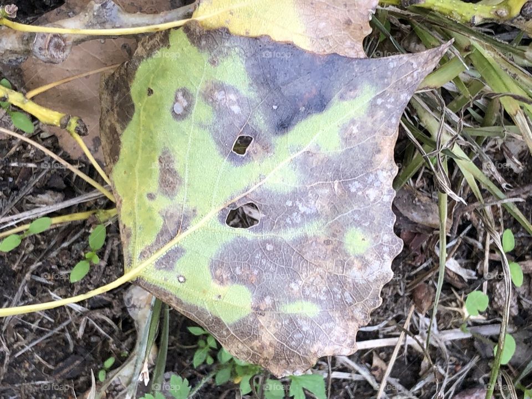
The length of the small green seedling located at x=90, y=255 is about 13 mm.
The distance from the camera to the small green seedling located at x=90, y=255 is 151 mm.
